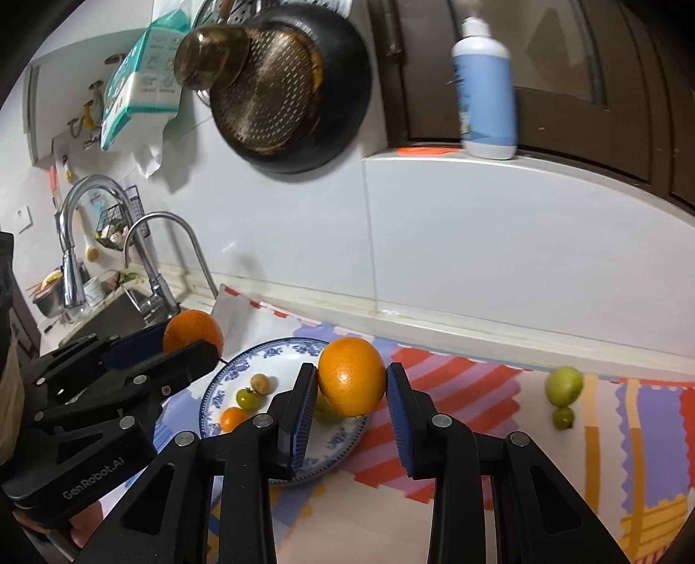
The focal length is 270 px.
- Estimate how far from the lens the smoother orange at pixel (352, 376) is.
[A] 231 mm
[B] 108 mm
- B
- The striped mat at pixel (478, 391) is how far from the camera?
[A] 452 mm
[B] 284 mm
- B
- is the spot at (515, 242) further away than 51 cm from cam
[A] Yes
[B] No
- B
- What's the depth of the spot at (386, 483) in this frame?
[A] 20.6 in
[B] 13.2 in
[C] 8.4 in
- C
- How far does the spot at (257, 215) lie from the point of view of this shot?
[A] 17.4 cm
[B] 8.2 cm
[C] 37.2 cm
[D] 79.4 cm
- C
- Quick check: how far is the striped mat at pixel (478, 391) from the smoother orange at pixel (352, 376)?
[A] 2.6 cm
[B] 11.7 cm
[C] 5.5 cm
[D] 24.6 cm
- D
